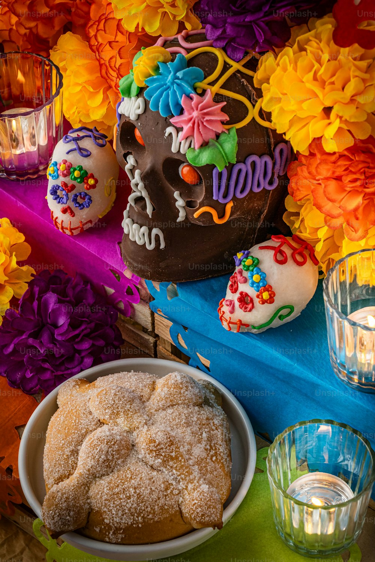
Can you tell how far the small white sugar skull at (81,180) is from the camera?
The small white sugar skull at (81,180) sits about 66.4 cm away.

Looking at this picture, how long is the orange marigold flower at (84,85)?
Maybe 8.1 cm.

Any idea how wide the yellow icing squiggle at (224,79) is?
Just about 3.7 cm.

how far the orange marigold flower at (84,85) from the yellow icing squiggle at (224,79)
About 15.8 cm.

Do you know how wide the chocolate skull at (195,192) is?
10.2 cm or so.

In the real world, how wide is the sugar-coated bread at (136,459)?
Best guess: 11.1 cm.

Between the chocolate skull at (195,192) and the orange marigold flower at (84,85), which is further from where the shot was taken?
The orange marigold flower, by depth.

